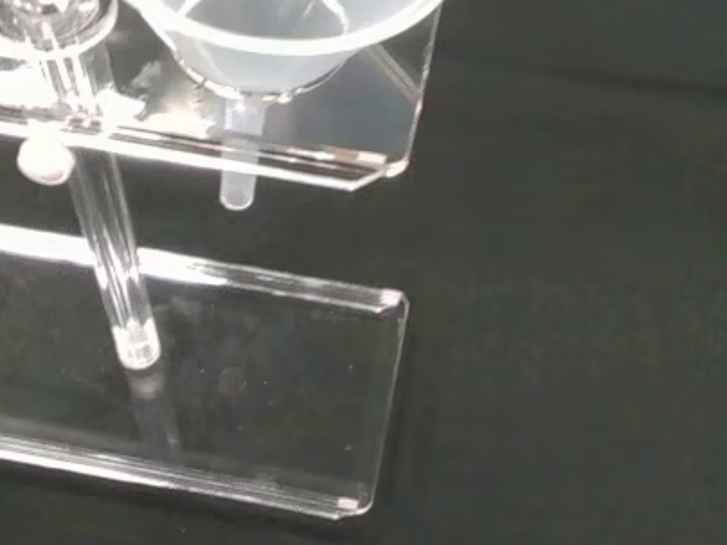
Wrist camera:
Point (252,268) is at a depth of 45.5 cm.
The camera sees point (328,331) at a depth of 44.0 cm.
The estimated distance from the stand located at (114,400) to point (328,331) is 8.7 cm.
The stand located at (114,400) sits 41.9 cm from the camera.
